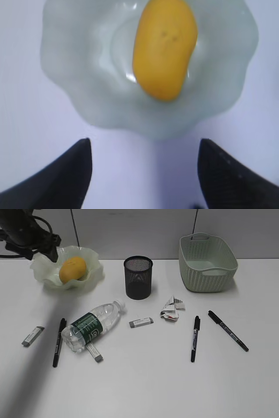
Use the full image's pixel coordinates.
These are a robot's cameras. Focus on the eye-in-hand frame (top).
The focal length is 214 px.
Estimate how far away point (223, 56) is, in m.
0.219
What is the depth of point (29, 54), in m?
0.269
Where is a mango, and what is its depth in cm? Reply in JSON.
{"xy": [165, 48], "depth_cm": 20.2}
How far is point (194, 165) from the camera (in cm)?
25.0
